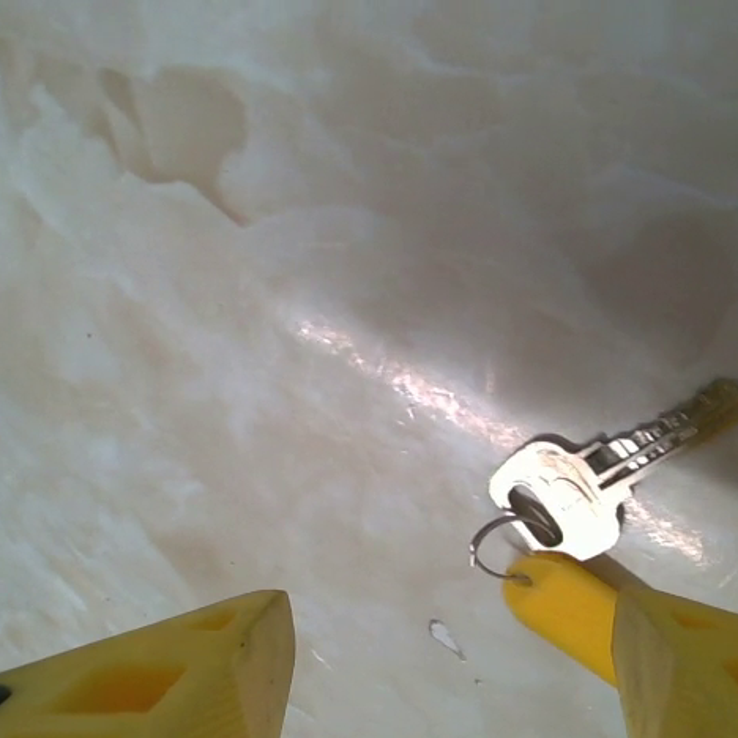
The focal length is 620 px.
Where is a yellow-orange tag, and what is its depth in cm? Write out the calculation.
Position in the image: (570, 604)
Edge pixels: (551, 642), (596, 577)
Apparent size = √((596 - 551)² + (642 - 577)²) = 79 px
Real size ≈ 1.7 cm
Distance from the camera = focal length · real size / apparent size = 620 · 1.7 / 79 = 13.3 cm
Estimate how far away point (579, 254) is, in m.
0.106
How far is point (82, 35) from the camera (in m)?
0.131
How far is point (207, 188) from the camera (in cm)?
13.2
